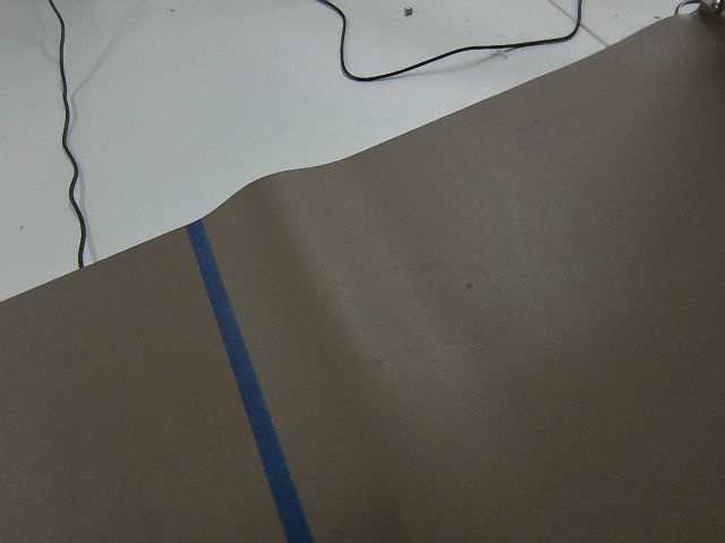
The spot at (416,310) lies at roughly 26.6 centimeters from the camera.
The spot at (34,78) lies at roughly 60.8 centimeters from the camera.
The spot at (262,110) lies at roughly 52.6 centimeters from the camera.
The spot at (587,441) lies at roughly 22.3 centimeters from the camera.
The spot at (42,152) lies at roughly 53.5 centimeters from the camera.
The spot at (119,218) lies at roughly 47.2 centimeters from the camera.
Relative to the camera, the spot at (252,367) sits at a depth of 26.1 centimeters.
